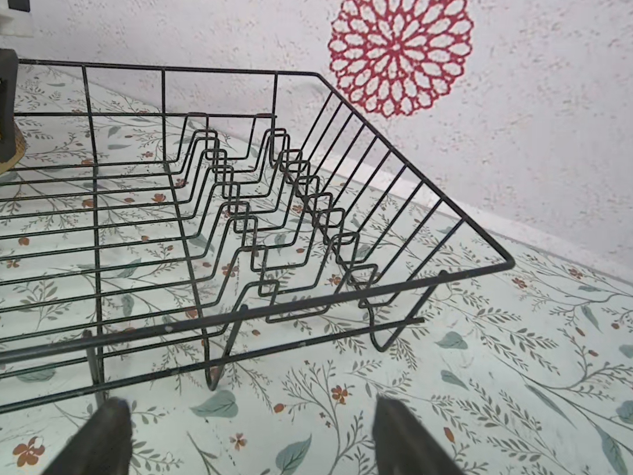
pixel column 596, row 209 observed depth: 21.9in
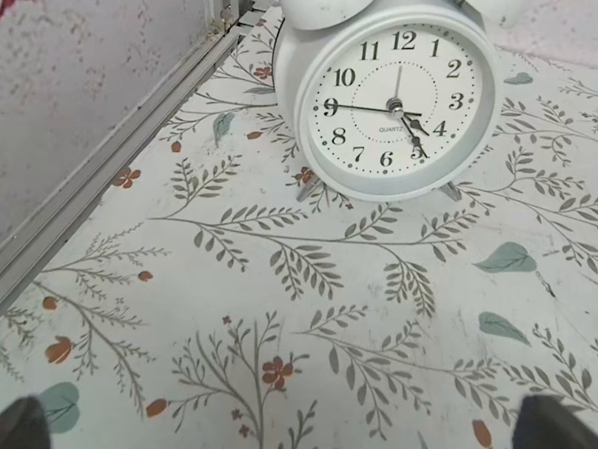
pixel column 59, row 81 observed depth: 12.6in
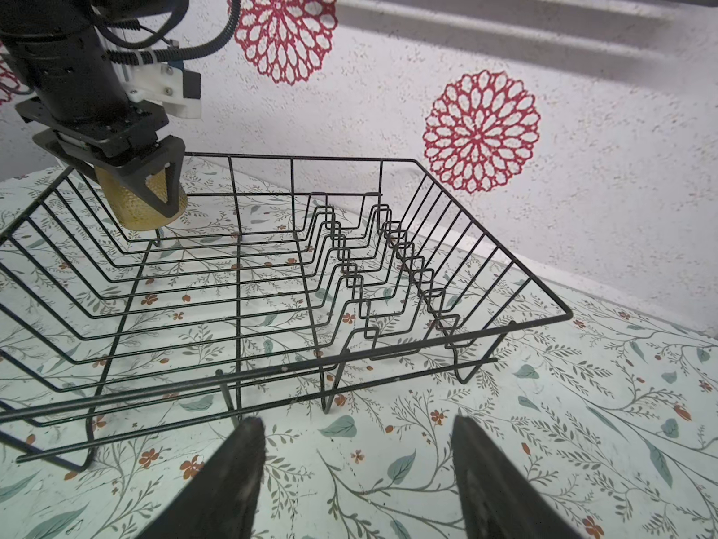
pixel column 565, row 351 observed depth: 15.3in
